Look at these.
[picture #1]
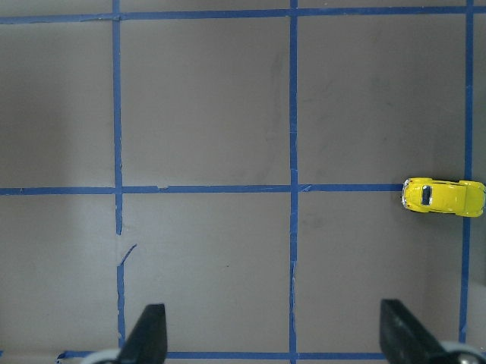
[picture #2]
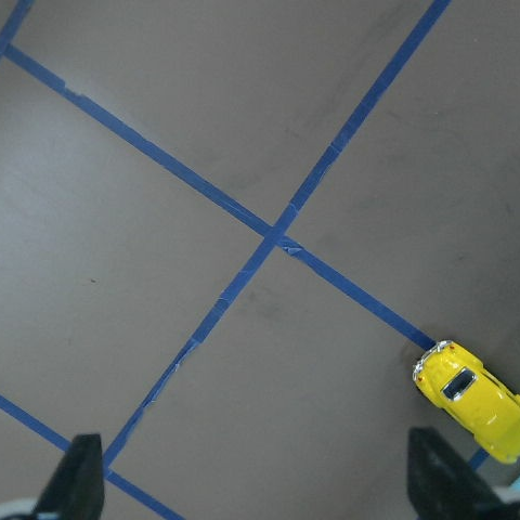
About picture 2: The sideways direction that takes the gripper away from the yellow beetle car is left.
